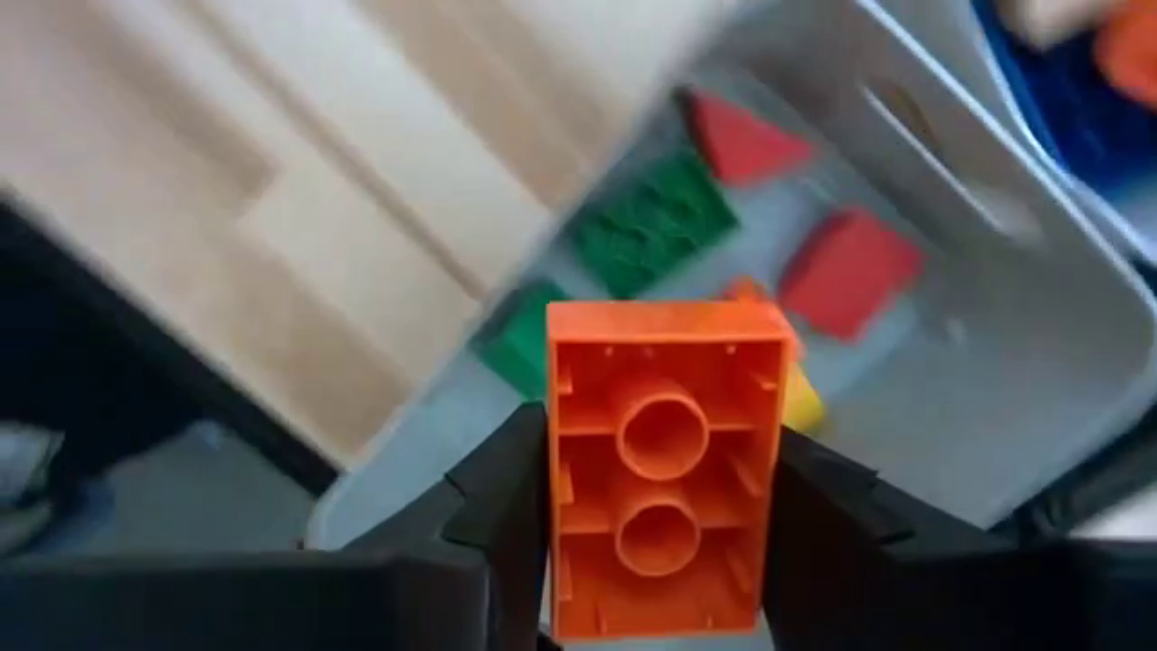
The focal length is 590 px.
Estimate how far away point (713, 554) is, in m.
0.095
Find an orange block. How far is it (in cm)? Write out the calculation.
Position in the image: (669, 369)
Opposite edges: (551, 472), (773, 469)
Size in pixels = sqrt((773 - 551)**2 + (472 - 469)**2) = 222 px
True size ~ 3.2 cm
Distance = focal length * true size / size in pixels = 590 * 3.2 / 222 = 8.5 cm
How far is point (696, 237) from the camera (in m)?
0.204
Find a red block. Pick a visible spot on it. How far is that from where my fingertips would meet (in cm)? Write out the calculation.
Where the fingertips would meet: at (645, 429), depth ~ 10.9 cm
Red block: at (857, 263), depth ~ 20.1 cm
Forward = object depth - fingertip depth = 20.1 - 10.9 = 9.2 cm
Right of the fingertips ~ 8.1 cm
Down from the fingertips ~ -4.1 cm
Distance = sqrt(forward**2 + right**2 + down**2) = sqrt(9.2**2 + 8.1**2 + (-4.1)**2) = 12.9 cm
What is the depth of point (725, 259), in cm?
21.5
